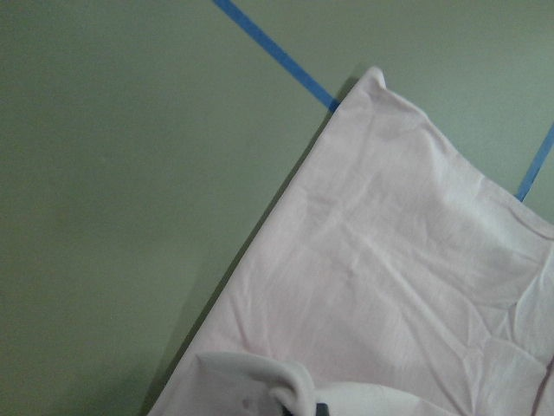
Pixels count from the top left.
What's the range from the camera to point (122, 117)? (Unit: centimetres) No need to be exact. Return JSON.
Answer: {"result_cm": 26}
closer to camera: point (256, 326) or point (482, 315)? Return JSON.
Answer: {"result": "point (256, 326)"}
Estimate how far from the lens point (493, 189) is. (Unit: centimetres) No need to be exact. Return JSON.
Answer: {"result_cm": 33}
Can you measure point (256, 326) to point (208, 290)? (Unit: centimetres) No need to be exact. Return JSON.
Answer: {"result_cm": 4}
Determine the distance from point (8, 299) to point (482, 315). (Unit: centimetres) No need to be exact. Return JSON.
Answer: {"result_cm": 32}
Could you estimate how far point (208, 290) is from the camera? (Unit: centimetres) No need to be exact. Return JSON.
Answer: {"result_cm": 26}
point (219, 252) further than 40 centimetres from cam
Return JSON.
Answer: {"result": false}
